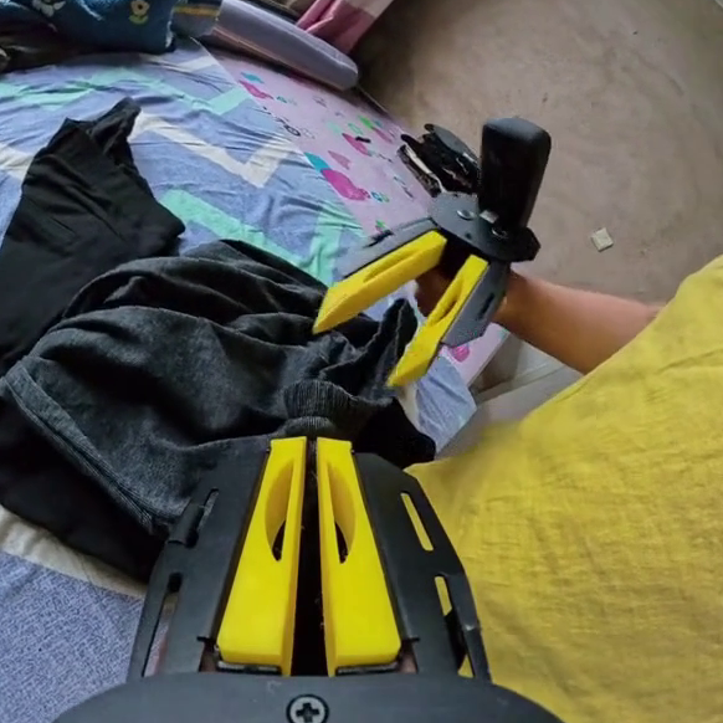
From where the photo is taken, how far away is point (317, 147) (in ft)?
2.74

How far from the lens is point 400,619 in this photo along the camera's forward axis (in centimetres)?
5.8

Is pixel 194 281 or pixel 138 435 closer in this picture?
pixel 138 435

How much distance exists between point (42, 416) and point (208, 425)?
0.325 feet

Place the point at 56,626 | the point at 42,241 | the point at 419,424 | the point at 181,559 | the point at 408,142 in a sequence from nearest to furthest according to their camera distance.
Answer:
1. the point at 181,559
2. the point at 56,626
3. the point at 42,241
4. the point at 419,424
5. the point at 408,142

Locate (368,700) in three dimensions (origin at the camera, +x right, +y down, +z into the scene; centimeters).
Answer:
(0.3, 5.2, 3.7)

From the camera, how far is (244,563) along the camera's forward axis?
0.07 metres

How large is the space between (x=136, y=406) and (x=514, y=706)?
0.22 m

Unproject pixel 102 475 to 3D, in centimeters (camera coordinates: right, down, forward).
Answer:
(-13.8, 5.4, 14.6)

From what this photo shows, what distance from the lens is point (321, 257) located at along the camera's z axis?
0.49 m

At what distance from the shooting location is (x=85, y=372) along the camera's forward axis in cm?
16.5

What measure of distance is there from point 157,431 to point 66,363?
0.07 meters

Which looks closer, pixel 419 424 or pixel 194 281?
pixel 194 281

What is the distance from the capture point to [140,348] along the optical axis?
0.18 metres

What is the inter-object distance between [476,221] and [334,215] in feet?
1.36

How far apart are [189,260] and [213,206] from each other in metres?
0.19

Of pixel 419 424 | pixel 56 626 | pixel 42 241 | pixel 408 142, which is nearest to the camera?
pixel 56 626

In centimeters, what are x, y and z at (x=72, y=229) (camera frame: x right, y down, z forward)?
(-23.9, -13.1, 23.1)

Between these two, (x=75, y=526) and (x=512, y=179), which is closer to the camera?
(x=75, y=526)

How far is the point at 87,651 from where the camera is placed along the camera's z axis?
115 mm

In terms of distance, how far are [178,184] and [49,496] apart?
1.253 feet

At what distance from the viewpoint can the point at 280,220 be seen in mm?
472

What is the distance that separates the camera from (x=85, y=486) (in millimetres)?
160
